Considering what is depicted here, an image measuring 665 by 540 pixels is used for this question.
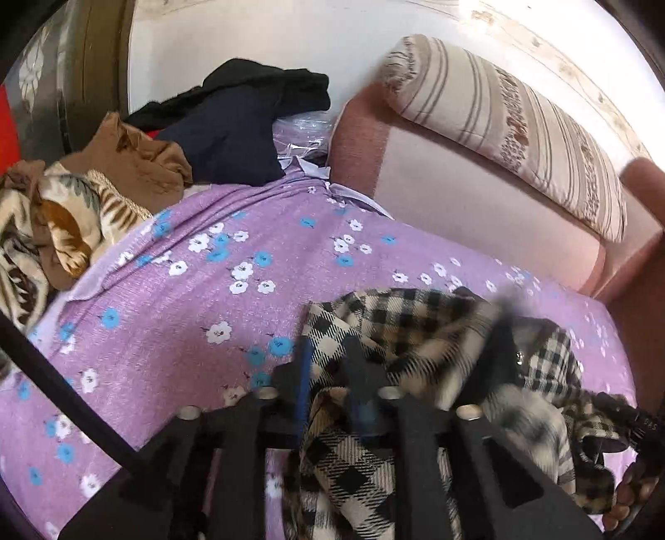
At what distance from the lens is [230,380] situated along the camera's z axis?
19.4 cm

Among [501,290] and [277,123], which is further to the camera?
[277,123]

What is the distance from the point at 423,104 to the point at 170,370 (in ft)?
1.632

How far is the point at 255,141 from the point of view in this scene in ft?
1.193

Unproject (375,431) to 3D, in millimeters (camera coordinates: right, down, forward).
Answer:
(14, 48, 67)

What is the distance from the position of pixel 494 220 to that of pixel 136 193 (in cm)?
62.7

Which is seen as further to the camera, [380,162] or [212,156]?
[380,162]

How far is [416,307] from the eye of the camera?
24.3 cm

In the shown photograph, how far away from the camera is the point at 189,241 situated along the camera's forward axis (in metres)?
0.273

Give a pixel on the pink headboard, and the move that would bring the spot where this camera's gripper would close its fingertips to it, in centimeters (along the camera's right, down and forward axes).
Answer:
[457, 187], offset (23.4, -19.8, 27.6)

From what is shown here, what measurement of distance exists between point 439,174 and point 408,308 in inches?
11.54

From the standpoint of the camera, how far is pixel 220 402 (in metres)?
0.179

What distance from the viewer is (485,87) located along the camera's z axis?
31.7 centimetres

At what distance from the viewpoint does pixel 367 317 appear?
0.245 m

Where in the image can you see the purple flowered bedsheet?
(175, 299)

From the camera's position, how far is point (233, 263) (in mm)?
282

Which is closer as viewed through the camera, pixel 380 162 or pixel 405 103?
pixel 405 103

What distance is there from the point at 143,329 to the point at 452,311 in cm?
30.4

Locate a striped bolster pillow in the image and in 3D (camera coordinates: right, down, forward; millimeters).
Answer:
(520, 125), at (361, -288, 320)

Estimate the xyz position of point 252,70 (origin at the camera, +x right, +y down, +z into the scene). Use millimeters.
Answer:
(-185, -487, 438)
